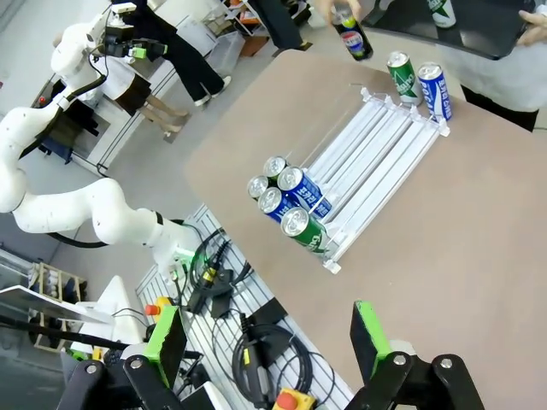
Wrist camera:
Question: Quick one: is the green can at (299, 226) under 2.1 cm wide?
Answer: nope

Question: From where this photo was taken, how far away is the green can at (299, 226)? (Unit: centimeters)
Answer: Depth: 50.4 cm.

